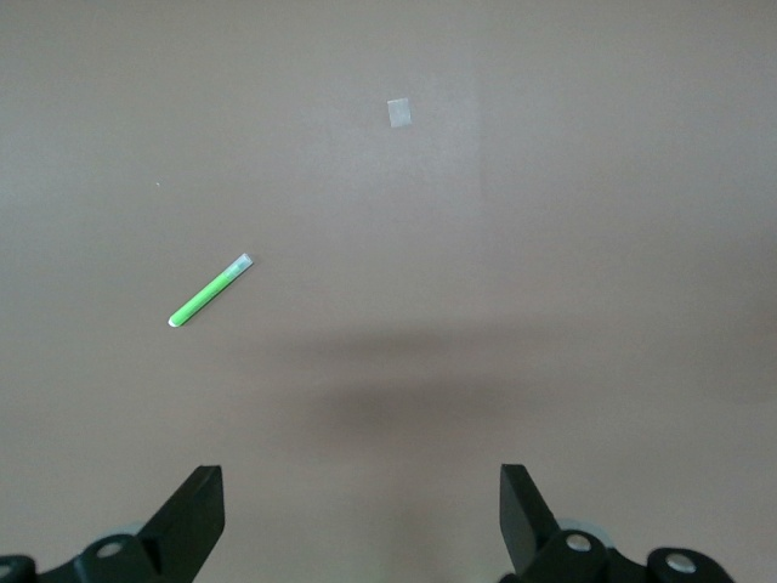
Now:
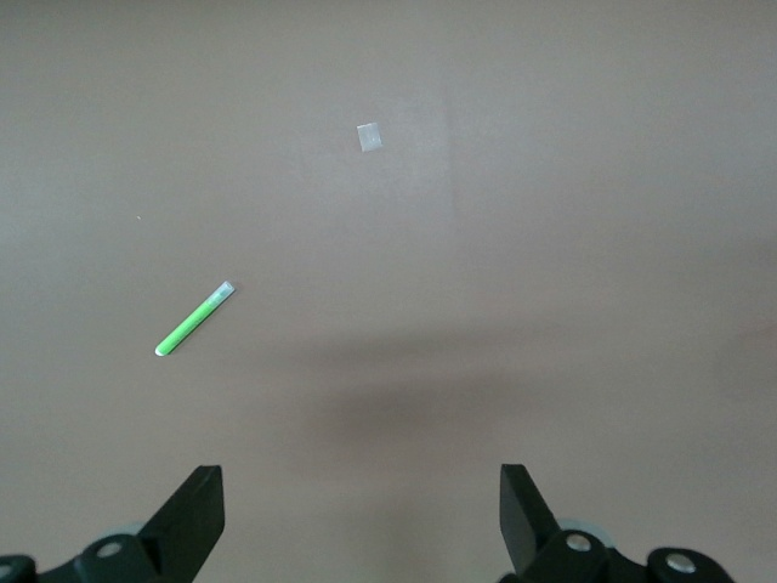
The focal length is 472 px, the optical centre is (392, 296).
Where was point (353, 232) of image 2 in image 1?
[378, 209]
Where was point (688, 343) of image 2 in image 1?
[709, 338]
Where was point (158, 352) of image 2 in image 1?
[171, 323]
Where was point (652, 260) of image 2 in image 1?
[678, 253]
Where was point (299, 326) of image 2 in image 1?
[317, 302]
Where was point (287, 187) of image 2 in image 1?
[312, 160]
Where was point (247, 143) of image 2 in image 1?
[273, 113]
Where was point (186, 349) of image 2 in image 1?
[200, 321]
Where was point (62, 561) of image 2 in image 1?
on the gripper
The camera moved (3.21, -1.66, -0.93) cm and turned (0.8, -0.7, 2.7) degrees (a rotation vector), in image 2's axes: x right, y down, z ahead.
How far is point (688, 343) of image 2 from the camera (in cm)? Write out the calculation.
In image 1: (709, 338)
Lens distortion: small
Without the rotation = (709, 338) rotated by (-0.8, 0.7, -2.7) degrees = (720, 330)
Disparity in x = 720 − 688 = 32 px
Pixels from centre = 720 − 392 = 328 px
Depth = (focal length × move right − pixels from centre × move ahead) / disparity = (472 × 3.21 − 328 × (-0.93)) / 32 = (1515.12 − (-305.04)) / 32 = 1820.16 / 32 = 56.9 cm
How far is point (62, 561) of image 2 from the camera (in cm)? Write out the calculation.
In image 1: it moves with the camera, so can't triangulate
Depth by eye ≈ 65.2 cm
